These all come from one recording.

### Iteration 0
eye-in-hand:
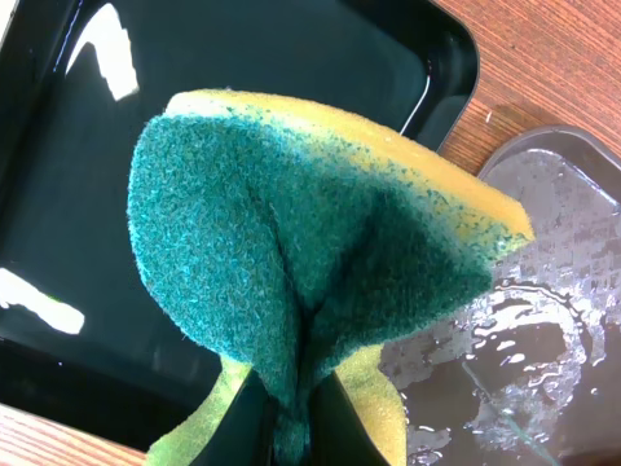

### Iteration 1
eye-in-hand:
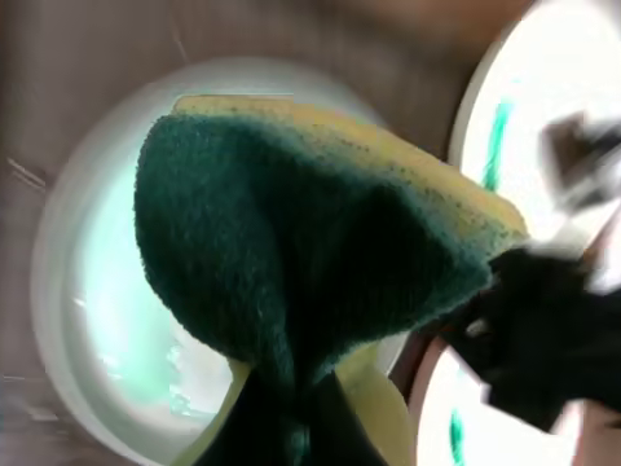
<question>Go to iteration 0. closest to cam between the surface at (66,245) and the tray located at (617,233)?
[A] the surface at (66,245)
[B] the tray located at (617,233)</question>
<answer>A</answer>
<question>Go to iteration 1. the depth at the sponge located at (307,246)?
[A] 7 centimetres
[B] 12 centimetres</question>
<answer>A</answer>
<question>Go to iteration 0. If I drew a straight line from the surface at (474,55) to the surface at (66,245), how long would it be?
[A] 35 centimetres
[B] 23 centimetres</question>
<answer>B</answer>
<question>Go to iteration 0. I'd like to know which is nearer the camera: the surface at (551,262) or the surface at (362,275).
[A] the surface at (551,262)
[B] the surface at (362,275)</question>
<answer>B</answer>
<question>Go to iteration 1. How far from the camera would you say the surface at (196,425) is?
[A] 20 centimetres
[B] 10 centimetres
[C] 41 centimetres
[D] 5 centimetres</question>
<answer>A</answer>
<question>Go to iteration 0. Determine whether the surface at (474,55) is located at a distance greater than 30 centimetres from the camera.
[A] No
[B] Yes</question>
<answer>A</answer>
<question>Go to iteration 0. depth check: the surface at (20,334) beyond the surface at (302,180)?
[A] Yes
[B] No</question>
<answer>A</answer>
